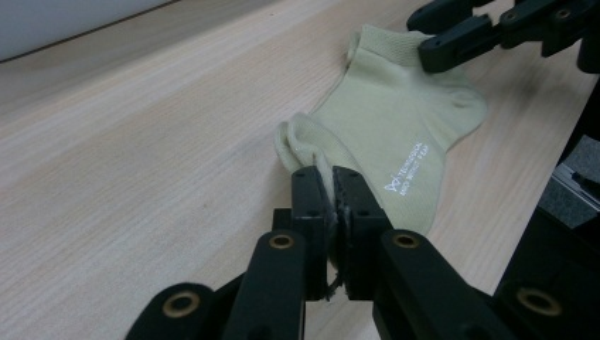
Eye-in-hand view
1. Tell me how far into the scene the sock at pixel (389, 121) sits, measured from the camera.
18.4 centimetres
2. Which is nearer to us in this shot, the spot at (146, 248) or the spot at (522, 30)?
The spot at (146, 248)
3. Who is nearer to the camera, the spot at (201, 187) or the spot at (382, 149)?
The spot at (201, 187)
